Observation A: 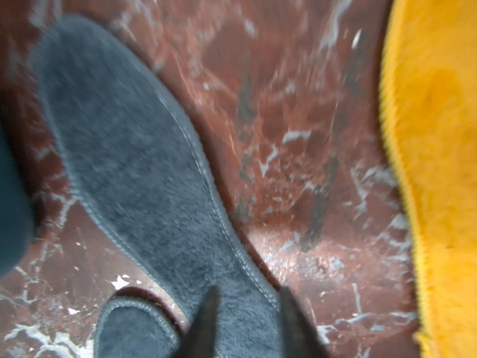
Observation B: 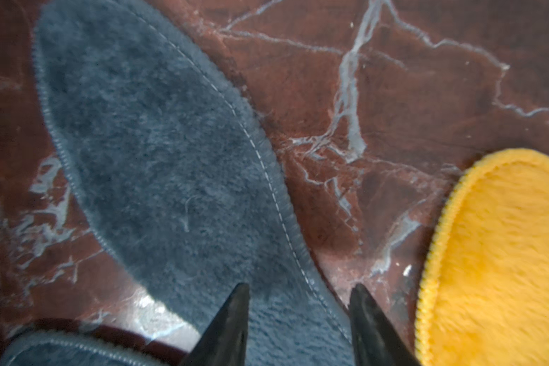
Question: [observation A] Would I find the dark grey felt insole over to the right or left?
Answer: left

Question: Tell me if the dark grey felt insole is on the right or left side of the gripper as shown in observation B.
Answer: left

